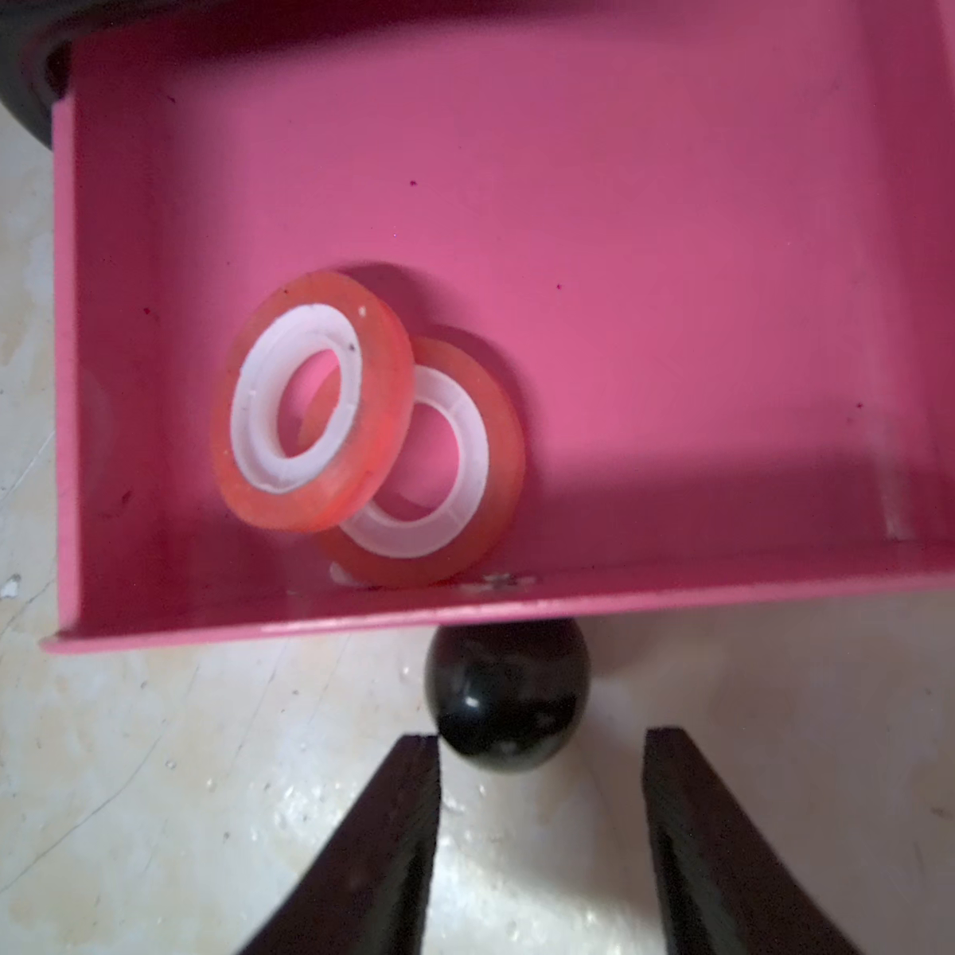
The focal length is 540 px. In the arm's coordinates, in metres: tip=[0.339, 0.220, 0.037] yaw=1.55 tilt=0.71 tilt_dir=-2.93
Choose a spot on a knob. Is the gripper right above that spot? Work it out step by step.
Knob: at (508, 700)
Spot straight below the gripper: (536, 776)
Offset right in the picture ≈ -0.002 m
Offset up in the picture ≈ 0.013 m
Picture right, in the arm's axes = (cos(yaw), sin(yaw)) = (cos(1.55), sin(1.55)) = (0.021, 1.000)
Picture up, in the arm's axes = (-sin(yaw), cos(yaw)) = (-1.000, 0.021)
Move = offset right × picture right + offset up × picture up = -0.002 × (0.021, 1.000) + 0.013 × (-1.000, 0.021) = (-0.013, -0.002) m
Goal = tip + move = (0.339, 0.220) + (-0.013, -0.002) = (0.326, 0.218) m
Length of the move = √((-0.013)² + (-0.002)²) = 0.013 m
Lined up (within 0.02 m)? 0.013 < 0.02, so yes
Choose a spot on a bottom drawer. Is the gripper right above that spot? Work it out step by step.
Bottom drawer: at (674, 248)
Spot straight below the gripper: (536, 776)
Offset right in the picture ≈ 0.029 m
Offset up in the picture ≈ 0.097 m
Picture right, in the arm's axes = (cos(yaw), sin(yaw)) = (cos(1.55), sin(1.55)) = (0.021, 1.000)
Picture up, in the arm's axes = (-sin(yaw), cos(yaw)) = (-1.000, 0.021)
Move = offset right × picture right + offset up × picture up = 0.029 × (0.021, 1.000) + 0.097 × (-1.000, 0.021) = (-0.096, 0.031) m
Goal = tip + move = (0.339, 0.220) + (-0.096, 0.031) = (0.243, 0.251) m
Length of the move = √((-0.096)² + 0.031²) = 0.101 m
Lined up (within 0.02 m)? 0.101 ≥ 0.02, so no
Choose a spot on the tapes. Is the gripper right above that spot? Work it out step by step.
Tapes: at (382, 438)
Spot straight below the gripper: (536, 776)
Offset right in the picture ≈ -0.031 m
Offset up in the picture ≈ 0.058 m
Picture right, in the arm's axes = (cos(yaw), sin(yaw)) = (cos(1.55), sin(1.55)) = (0.021, 1.000)
Picture up, in the arm's axes = (-sin(yaw), cos(yaw)) = (-1.000, 0.021)
Move = offset right × picture right + offset up × picture up = -0.031 × (0.021, 1.000) + 0.058 × (-1.000, 0.021) = (-0.059, -0.030) m
Goal = tip + move = (0.339, 0.220) + (-0.059, -0.030) = (0.280, 0.190) m
Length of the move = √((-0.059)² + (-0.030)²) = 0.066 m
Lined up (within 0.02 m)? 0.066 ≥ 0.02, so no
